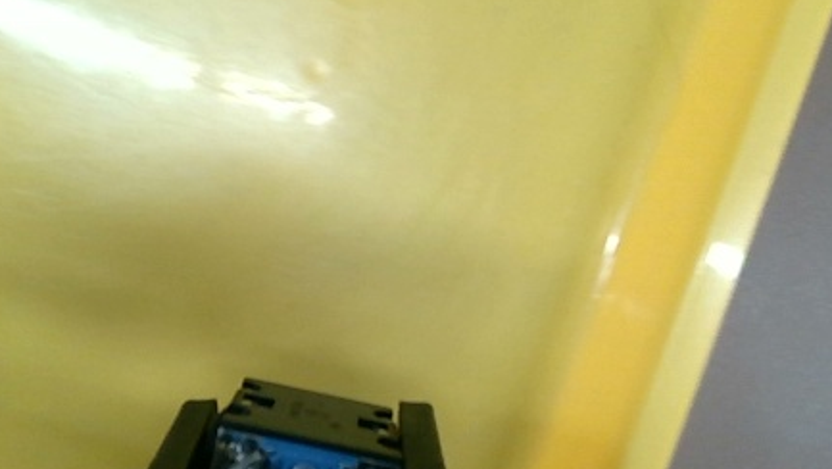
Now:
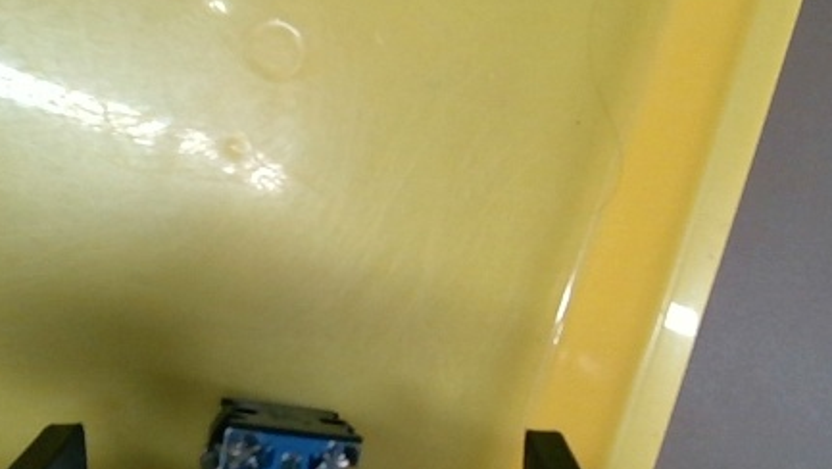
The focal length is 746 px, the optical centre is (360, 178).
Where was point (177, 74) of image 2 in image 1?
[261, 2]
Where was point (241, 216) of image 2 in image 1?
[320, 135]
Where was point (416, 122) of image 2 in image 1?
[482, 47]
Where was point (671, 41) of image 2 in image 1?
out of view
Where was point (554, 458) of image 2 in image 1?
on the gripper
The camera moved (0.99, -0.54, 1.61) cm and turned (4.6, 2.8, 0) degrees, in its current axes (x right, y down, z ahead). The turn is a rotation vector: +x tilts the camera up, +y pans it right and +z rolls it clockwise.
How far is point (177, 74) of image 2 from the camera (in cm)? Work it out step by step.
Same point in image 1: (261, 2)
Lens distortion: small
With the camera's turn undone = (261, 2) rotated by (-4.6, -2.8, 0) degrees = (225, 63)
Disparity in x = 225 - 177 = 48 px
Pixels from centre = 225 - 360 = -135 px
Depth = (focal length × move right - pixels from centre × move ahead) / disparity = (746 × 0.99 - (-135) × 1.61) / 48 = (738.54 - (-217.35)) / 48 = 955.89 / 48 = 19.9 cm
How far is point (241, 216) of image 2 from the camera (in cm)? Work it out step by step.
Same point in image 1: (320, 135)
Lens distortion: small
With the camera's turn undone = (320, 135) rotated by (-4.6, -2.8, 0) degrees = (283, 195)
Disparity in x = 283 - 241 = 42 px
Pixels from centre = 283 - 360 = -77 px
Depth = (focal length × move right - pixels from centre × move ahead) / disparity = (746 × 0.99 - (-77) × 1.61) / 42 = (738.54 - (-123.97)) / 42 = 862.51 / 42 = 20.5 cm
